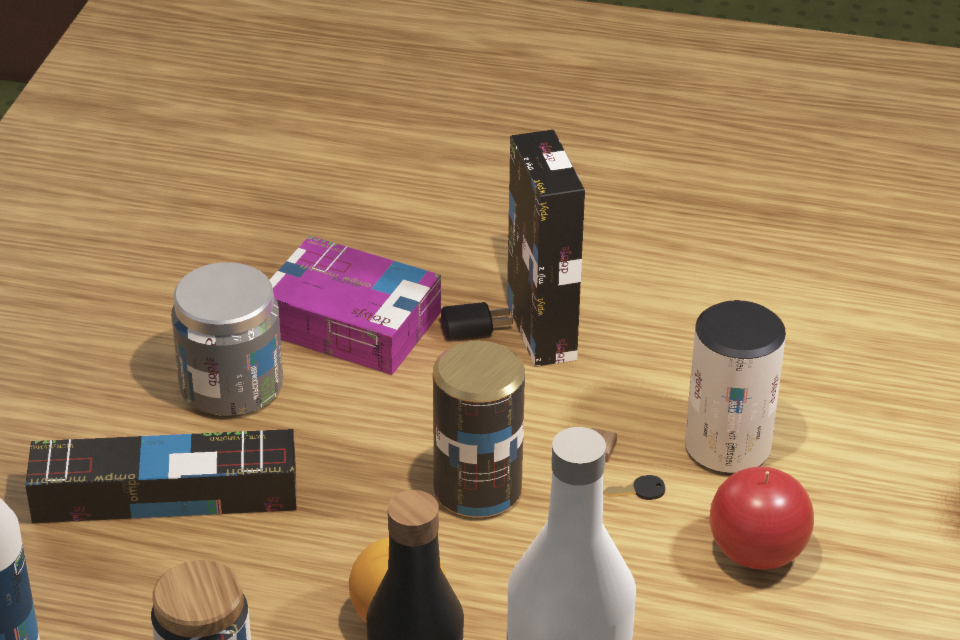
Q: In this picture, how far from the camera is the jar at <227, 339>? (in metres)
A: About 1.59 m
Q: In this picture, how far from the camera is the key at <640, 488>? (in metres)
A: About 1.58 m
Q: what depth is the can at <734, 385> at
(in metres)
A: About 1.54 m
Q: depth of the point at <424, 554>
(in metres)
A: About 1.24 m
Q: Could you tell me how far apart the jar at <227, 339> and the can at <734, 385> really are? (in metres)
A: About 0.38 m
